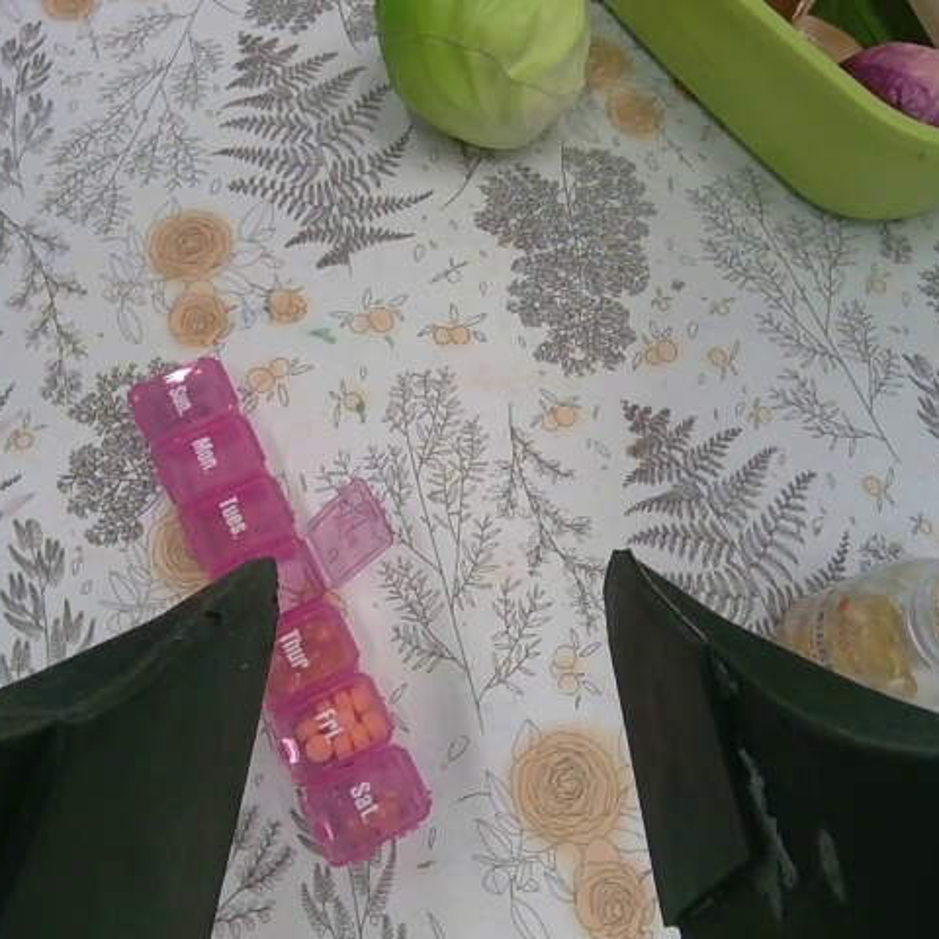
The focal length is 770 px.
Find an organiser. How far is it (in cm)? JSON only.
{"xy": [327, 718], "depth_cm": 27.0}
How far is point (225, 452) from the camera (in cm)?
30.2
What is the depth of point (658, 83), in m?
0.41
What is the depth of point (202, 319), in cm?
34.7
